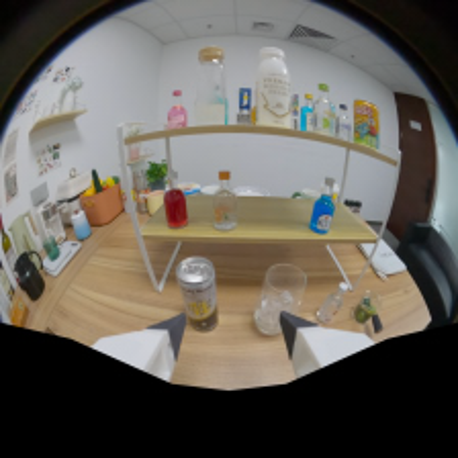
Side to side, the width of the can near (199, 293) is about 1.9 inches.
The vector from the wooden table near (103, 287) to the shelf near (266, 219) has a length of 17.2 inches.
